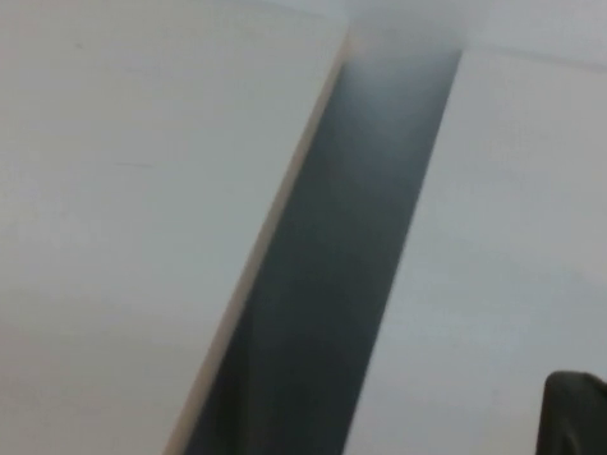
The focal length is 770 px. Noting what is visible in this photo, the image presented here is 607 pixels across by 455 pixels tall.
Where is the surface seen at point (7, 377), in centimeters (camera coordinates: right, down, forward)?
(-12.2, 6.2, 32.0)

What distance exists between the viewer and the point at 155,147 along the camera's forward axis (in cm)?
46.2

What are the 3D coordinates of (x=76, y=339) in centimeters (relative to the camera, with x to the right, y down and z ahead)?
(-10.0, 4.9, 34.0)

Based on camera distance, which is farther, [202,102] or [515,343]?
[202,102]

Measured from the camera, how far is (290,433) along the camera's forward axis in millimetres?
860

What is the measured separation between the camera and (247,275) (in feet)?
1.257

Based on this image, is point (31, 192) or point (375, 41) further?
point (375, 41)

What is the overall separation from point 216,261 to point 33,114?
175 millimetres

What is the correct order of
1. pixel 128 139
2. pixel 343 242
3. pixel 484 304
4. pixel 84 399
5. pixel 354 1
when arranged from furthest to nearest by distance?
1. pixel 343 242
2. pixel 354 1
3. pixel 128 139
4. pixel 484 304
5. pixel 84 399

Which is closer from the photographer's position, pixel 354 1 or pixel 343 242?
pixel 354 1

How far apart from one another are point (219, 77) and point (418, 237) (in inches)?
7.94

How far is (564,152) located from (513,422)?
0.746 feet

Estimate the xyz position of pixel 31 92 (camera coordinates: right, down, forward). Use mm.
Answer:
(-175, -87, 499)

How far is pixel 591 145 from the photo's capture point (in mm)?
500

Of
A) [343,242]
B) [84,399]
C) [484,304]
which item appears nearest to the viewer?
[84,399]

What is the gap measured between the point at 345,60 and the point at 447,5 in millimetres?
86

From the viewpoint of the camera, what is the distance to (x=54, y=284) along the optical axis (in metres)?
0.365

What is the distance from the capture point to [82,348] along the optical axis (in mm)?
336

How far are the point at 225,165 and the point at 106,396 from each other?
0.580ft

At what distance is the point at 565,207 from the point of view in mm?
446

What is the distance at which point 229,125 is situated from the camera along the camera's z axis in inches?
19.20

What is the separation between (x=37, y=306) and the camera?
1.159 ft

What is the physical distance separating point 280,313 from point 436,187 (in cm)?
32.3
